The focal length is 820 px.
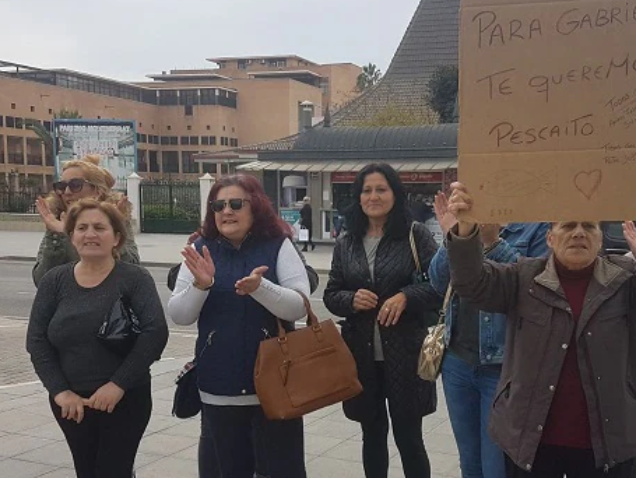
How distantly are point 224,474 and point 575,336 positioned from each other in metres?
1.70

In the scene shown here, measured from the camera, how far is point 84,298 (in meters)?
3.58

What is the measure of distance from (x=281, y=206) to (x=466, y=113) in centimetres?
2519

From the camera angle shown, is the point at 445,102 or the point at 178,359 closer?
the point at 178,359

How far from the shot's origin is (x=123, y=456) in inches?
141

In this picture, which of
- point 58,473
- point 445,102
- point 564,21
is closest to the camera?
point 564,21

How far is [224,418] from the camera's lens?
3.59m

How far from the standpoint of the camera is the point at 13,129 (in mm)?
71105

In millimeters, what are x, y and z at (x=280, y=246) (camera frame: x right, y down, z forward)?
(-168, 36, 3695)

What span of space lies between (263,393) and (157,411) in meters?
3.54

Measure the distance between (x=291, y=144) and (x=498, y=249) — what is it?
2700 cm

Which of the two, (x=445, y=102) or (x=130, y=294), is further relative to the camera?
(x=445, y=102)

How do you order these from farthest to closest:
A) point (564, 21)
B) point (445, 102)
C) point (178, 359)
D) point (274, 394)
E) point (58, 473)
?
point (445, 102) → point (178, 359) → point (58, 473) → point (274, 394) → point (564, 21)

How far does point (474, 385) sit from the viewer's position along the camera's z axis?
11.3 feet

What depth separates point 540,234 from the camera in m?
3.47

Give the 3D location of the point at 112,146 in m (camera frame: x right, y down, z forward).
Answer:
(-7.96, -3.59, 32.58)

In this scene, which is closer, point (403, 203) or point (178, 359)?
point (403, 203)

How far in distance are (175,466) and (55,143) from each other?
2876 centimetres

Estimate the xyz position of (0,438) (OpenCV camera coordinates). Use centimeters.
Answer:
(-233, 147, 607)

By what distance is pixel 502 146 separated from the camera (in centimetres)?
276

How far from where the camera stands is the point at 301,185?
2804 cm

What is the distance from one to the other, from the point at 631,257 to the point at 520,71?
0.91 metres

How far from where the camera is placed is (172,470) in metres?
5.30
